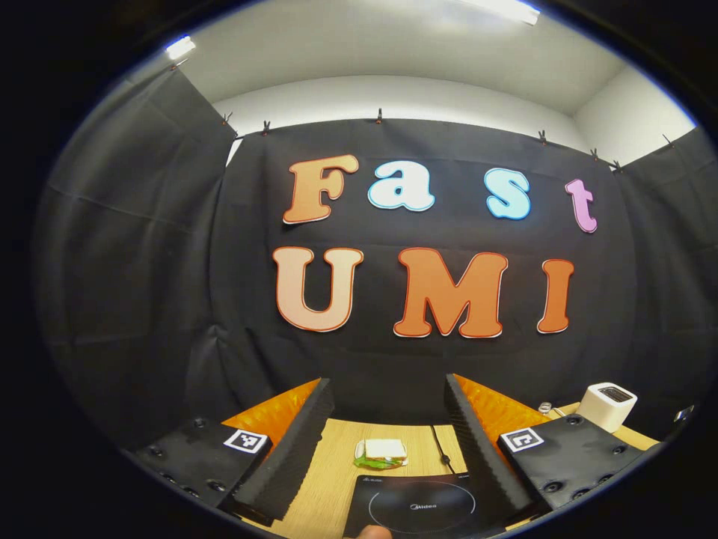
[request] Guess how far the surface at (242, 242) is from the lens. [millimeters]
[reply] I'd say 857 mm.
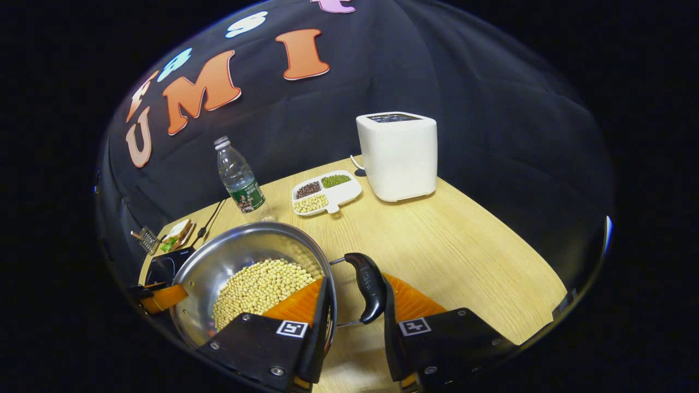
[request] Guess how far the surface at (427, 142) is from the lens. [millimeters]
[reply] I'd say 231 mm.
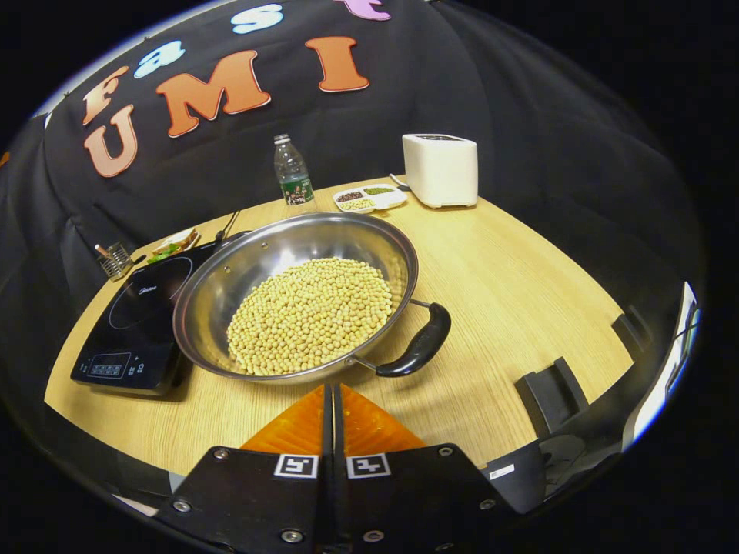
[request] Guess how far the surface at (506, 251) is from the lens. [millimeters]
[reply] I'd say 322 mm.
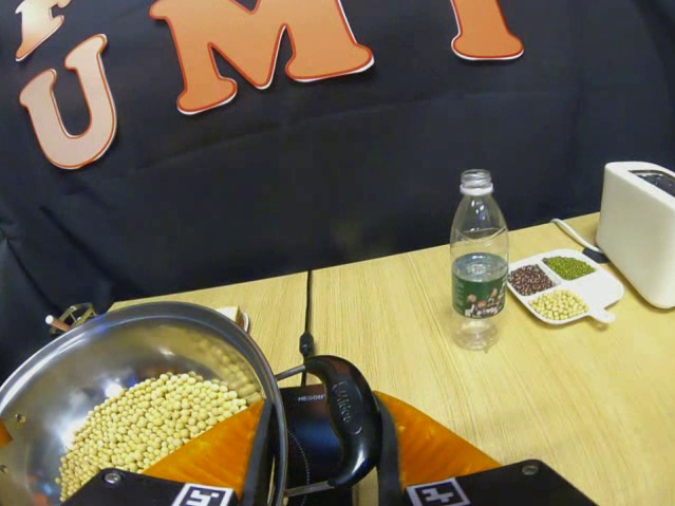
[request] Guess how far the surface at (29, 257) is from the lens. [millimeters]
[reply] I'd say 518 mm.
